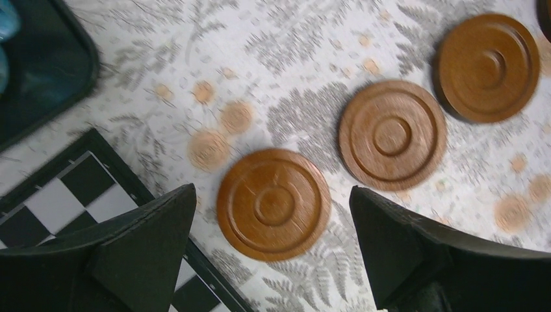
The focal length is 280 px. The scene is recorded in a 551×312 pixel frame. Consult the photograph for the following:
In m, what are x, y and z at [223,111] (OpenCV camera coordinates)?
(-0.051, -0.045, 0.267)

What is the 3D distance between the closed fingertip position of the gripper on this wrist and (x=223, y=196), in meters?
0.12

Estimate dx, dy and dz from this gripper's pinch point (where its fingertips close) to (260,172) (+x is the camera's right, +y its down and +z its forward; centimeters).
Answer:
(-1.3, -0.6, 11.5)

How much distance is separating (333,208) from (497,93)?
20.3 centimetres

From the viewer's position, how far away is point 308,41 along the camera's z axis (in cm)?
27.0

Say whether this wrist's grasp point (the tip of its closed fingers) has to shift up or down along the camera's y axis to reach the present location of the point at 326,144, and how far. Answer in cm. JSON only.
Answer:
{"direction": "up", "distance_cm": 3.3}

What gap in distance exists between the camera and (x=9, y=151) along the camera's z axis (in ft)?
0.83

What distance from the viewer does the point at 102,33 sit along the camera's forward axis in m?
0.25

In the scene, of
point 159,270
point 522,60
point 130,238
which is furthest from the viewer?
point 522,60

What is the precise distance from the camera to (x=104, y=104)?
258 millimetres

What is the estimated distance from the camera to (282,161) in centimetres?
26.5

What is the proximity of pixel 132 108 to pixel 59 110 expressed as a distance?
58 millimetres

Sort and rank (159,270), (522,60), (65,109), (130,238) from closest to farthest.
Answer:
(130,238)
(159,270)
(65,109)
(522,60)

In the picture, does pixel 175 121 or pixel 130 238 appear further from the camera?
pixel 175 121

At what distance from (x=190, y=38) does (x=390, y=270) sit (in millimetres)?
253

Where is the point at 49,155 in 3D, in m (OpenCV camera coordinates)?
(-0.212, -0.004, 0.256)

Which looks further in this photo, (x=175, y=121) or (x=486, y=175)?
(x=486, y=175)

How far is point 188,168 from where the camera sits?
0.27 meters

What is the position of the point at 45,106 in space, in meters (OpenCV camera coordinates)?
(-0.211, -0.048, 0.252)

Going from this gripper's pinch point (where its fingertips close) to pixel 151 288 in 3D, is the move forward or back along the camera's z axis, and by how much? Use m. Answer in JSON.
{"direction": "back", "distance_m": 0.053}

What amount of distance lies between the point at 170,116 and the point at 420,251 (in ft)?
0.79

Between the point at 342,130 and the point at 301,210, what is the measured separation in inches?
3.42

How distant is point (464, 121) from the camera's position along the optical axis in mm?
288

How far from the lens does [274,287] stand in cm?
28.1

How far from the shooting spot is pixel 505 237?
299mm

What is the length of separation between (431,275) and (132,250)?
87 mm
